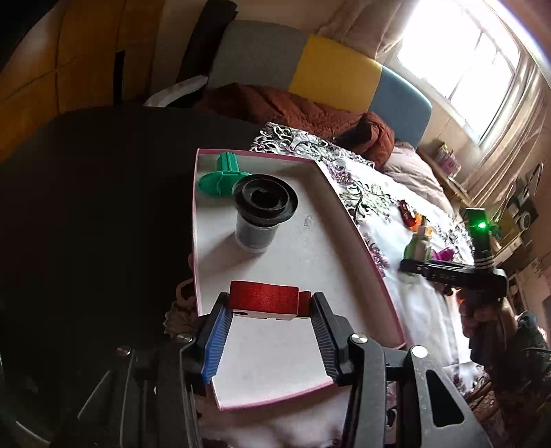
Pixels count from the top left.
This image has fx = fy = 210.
> Determine whether the red block at pixel [265, 298] or the black-capped jar at pixel [257, 214] is closer to the camera.
red block
> Where along the depth axis is the spot at [414, 331], counting from the camera? Use centimeters. No need to be exact. Just the number.
21
> Check whether the spot at [231, 410] lies at a greater depth than the spot at [286, 74]. True or false?
False
> The spot at [335, 359] — depth? Use centimeters. No need to be exact. Just the number.
6
> 200cm — is the spot at [172, 81] closer than that to the camera? True or false?
True
